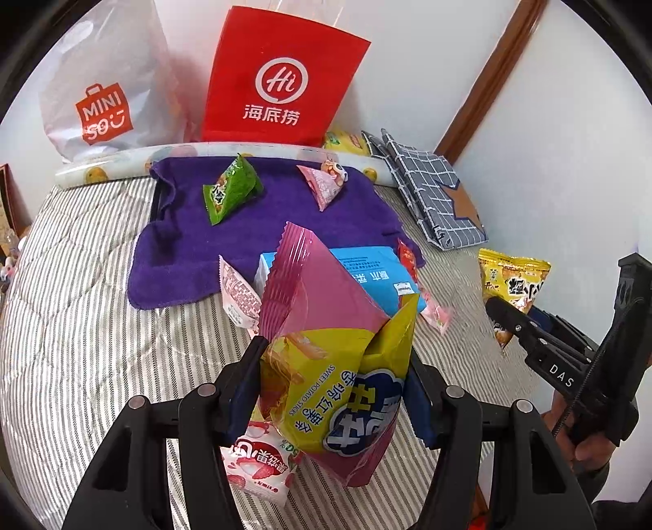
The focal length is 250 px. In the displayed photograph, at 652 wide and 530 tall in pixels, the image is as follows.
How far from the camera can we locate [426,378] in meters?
0.08

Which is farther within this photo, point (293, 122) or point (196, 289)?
point (293, 122)

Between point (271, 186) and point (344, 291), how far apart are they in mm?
307

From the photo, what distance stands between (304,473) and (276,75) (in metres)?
0.49

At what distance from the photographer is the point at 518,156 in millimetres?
486

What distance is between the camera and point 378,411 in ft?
0.27

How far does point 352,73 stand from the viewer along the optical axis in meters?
0.31

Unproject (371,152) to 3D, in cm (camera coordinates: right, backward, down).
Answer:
(9.3, -52.8, -29.0)

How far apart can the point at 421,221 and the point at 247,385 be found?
1.470 feet

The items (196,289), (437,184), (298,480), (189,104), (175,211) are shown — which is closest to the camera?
(298,480)

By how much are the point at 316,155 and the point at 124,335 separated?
1.255 feet

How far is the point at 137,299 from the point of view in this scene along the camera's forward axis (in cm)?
18.3

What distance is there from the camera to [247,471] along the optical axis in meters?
0.14

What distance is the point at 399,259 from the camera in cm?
28.0

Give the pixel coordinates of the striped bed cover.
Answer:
[82,347]

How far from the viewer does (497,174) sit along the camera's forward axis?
0.56 m

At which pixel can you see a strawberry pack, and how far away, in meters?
(261, 469), 0.139 meters

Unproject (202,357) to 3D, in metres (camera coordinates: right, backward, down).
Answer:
(-0.111, -0.189, 0.070)

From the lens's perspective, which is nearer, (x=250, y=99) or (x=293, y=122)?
(x=250, y=99)
